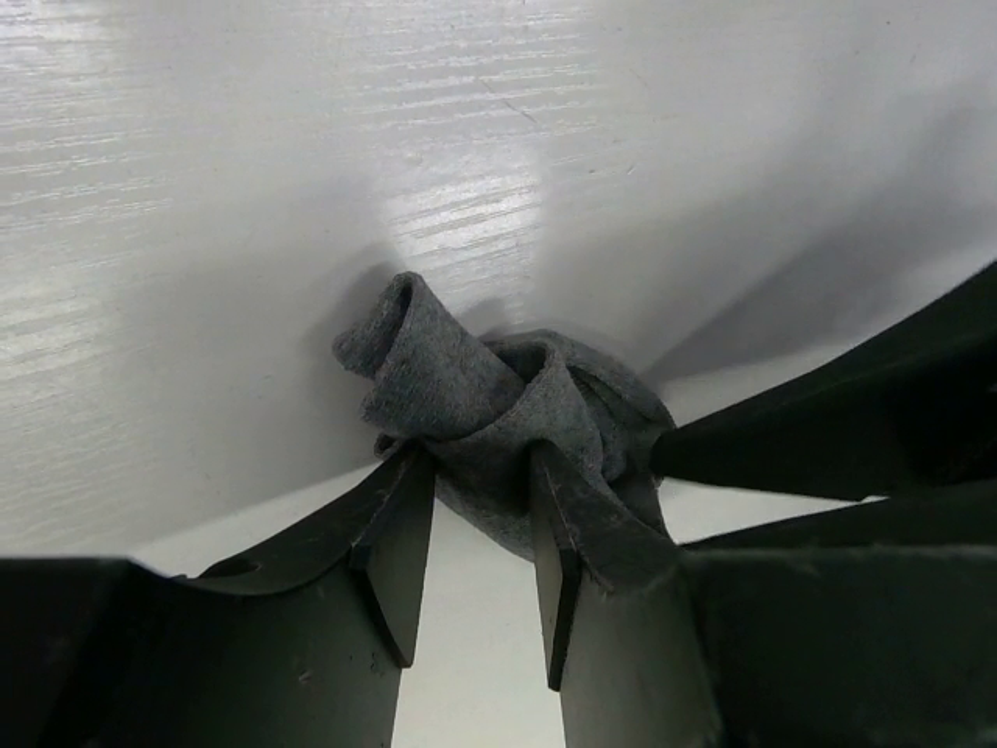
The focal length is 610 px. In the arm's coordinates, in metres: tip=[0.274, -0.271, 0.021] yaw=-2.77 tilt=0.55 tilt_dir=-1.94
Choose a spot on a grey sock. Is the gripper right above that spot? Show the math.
Grey sock: at (465, 396)
Where the gripper would land: (478, 449)
Offset right in the image ≈ -0.005 m
Offset up in the image ≈ 0.019 m
Image right, in the arm's axes = (cos(yaw), sin(yaw)) = (cos(-2.77), sin(-2.77)) = (-0.932, -0.363)
Image up, in the arm's axes = (-sin(yaw), cos(yaw)) = (0.363, -0.932)
Move = offset right * image right + offset up * image up = -0.005 * (-0.932, -0.363) + 0.019 * (0.363, -0.932) = (0.012, -0.016) m
Target = tip + move = (0.274, -0.271) + (0.012, -0.016) = (0.286, -0.287) m
Distance to move = sqrt(0.012^2 + (-0.016)^2) = 0.02000 m
Lined up (within 0.02 m)? 0.02000 >= 0.02, so no
